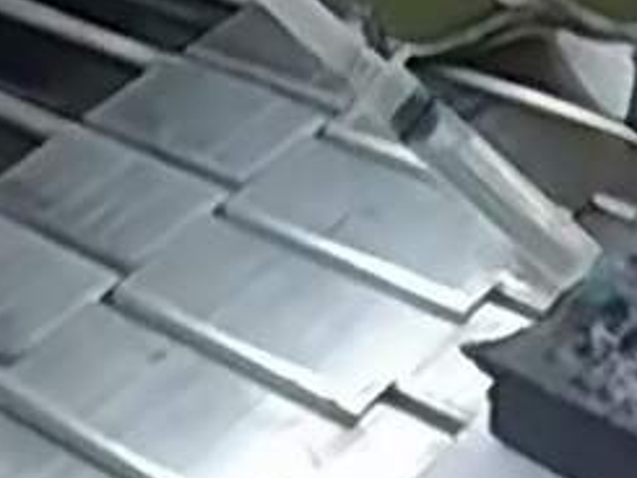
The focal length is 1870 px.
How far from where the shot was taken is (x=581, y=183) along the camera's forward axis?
2.530 ft

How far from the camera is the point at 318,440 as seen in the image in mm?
638

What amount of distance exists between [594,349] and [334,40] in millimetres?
114

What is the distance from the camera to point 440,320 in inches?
26.91

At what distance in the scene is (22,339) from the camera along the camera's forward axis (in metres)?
0.70

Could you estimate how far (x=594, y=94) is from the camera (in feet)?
2.72

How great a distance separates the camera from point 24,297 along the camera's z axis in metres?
0.72

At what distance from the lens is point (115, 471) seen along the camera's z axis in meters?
0.64

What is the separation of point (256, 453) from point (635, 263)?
6.18 inches

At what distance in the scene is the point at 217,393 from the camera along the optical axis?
666mm

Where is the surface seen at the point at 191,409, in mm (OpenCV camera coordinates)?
(-45, 60, 661)

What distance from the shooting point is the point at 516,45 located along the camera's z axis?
811 millimetres

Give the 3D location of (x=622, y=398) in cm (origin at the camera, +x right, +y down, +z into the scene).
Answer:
(8.4, 4.4, 51.6)

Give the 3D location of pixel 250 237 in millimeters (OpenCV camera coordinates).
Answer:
(-27, 0, 738)

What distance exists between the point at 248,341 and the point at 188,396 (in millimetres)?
35
